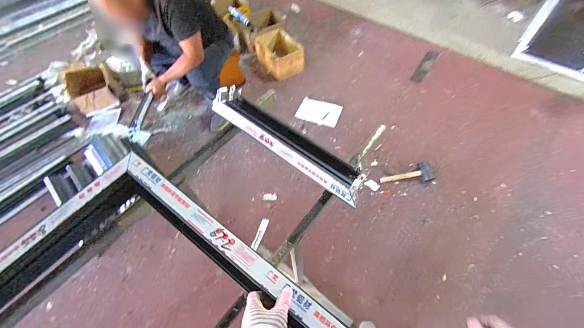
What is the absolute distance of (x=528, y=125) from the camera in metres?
1.67

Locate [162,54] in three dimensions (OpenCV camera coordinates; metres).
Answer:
(-0.772, -0.657, 1.593)

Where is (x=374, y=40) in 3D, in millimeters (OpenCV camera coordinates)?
(769, -1147, 2479)

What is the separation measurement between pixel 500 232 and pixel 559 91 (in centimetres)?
136.1

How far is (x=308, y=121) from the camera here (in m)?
1.98

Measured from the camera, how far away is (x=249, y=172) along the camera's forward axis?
5.774ft

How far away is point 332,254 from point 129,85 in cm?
201.6

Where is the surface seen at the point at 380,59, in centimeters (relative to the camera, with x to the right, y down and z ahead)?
(78.9, -93.5, 237.4)

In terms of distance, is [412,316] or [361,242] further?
[361,242]

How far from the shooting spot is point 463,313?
129.9cm

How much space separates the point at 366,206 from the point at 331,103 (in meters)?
0.89

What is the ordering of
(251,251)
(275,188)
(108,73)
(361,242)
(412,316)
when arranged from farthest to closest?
1. (108,73)
2. (275,188)
3. (361,242)
4. (412,316)
5. (251,251)

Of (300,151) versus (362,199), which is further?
(362,199)

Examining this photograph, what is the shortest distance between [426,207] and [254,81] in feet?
5.18

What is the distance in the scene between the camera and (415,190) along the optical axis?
163.1cm

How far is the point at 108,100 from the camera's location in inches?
81.89

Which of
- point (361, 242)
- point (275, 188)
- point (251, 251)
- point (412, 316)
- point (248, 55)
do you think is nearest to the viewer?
point (251, 251)

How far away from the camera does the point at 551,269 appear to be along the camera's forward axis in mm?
1413

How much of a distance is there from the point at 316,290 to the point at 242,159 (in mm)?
932

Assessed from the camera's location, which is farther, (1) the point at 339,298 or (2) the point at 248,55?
(2) the point at 248,55

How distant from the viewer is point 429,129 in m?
1.99

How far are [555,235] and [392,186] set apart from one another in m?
0.88

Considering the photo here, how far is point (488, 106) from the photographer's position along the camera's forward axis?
177.1 centimetres
